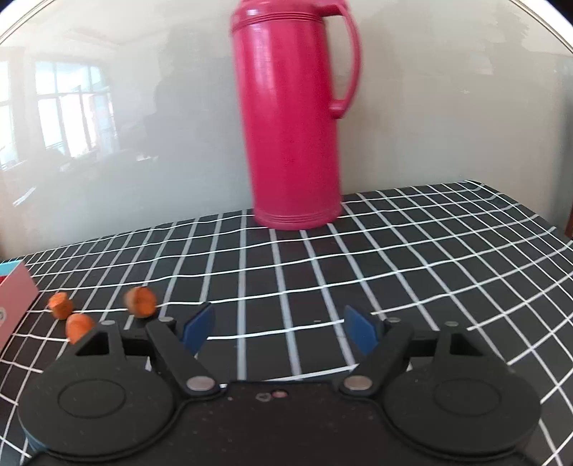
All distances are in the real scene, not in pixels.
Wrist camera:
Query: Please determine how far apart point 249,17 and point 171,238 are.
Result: About 318 mm.
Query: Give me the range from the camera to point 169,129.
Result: About 381 mm.
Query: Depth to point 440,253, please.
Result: About 267 mm.
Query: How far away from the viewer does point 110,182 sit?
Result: About 405 mm.
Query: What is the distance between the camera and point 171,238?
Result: About 369 mm.
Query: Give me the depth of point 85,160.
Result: About 377 mm.
